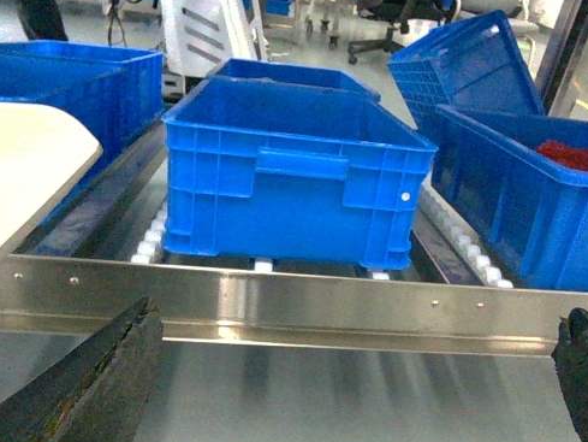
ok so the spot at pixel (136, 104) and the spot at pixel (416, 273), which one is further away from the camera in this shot The spot at pixel (136, 104)
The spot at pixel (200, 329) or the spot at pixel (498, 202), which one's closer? The spot at pixel (200, 329)
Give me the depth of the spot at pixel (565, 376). Roughly 9.5 cm
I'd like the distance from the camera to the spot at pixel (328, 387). Roughly 86.9 cm
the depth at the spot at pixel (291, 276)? Roughly 54.4 cm
